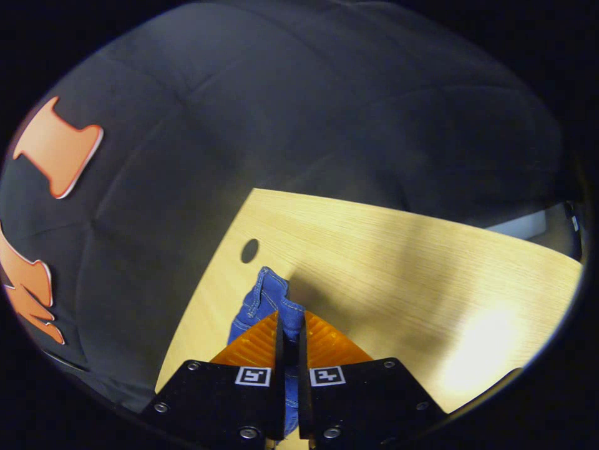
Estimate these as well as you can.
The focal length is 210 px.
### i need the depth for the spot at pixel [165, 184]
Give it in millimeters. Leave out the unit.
360

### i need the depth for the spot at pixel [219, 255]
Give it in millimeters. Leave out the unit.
460

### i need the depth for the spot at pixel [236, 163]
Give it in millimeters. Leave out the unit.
462

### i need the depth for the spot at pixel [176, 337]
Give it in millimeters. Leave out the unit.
422

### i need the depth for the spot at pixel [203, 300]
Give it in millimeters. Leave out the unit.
409

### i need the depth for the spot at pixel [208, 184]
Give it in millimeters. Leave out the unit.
431

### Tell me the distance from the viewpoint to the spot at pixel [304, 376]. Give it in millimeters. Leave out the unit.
59

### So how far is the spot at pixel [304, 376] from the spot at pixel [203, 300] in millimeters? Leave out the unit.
440

